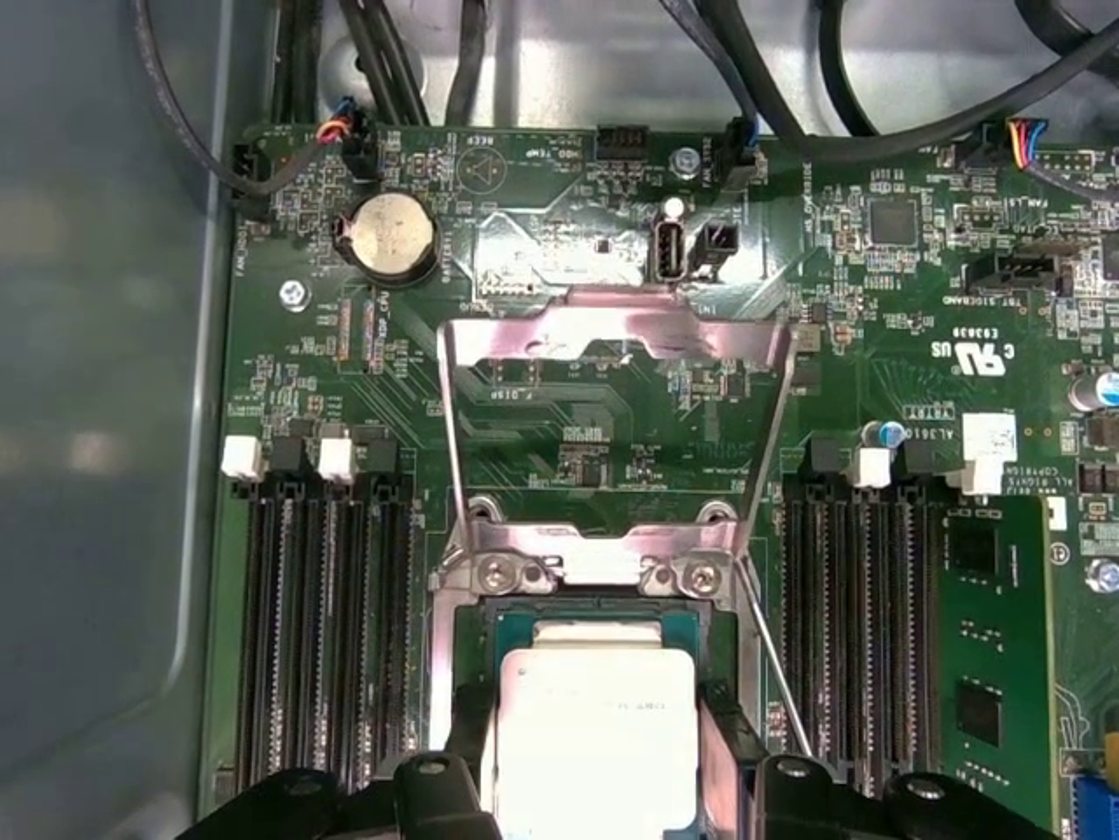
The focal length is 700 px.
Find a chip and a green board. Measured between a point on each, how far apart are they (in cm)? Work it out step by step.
Chip: pixel (892, 214), depth ~ 17.1 cm
Green board: pixel (607, 441), depth ~ 16.5 cm
Offset across the image ~ 9.1 cm
Depth offset = 17.1 - 16.5 = 0.6 cm
Straight-line distance = sqrt(offset across the image**2 + depth offset**2) = sqrt(9.1**2 + 0.6**2) = 9.1 cm
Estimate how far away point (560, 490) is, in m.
0.164
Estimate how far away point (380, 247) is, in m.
0.163
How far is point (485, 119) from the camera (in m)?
0.189
